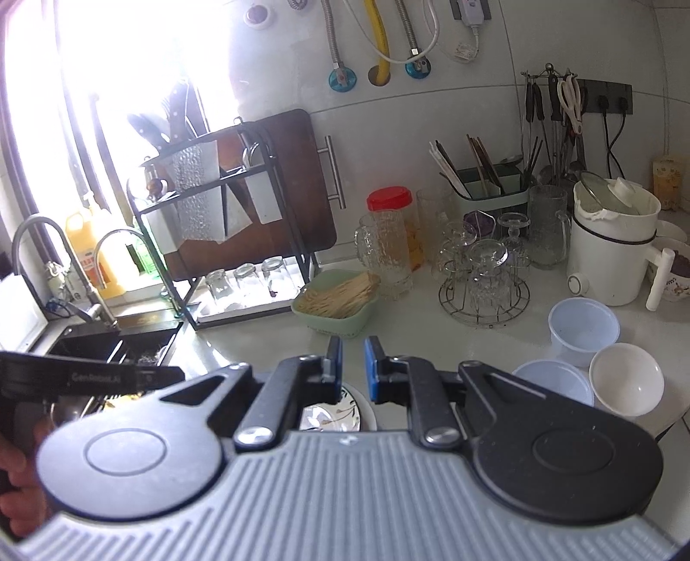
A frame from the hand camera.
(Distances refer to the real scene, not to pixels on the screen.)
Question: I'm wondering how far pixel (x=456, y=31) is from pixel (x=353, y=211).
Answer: 466 millimetres

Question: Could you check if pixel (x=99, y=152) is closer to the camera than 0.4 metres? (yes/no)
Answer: no

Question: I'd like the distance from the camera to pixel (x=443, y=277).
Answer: 626 millimetres

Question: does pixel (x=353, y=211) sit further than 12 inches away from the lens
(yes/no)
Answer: yes

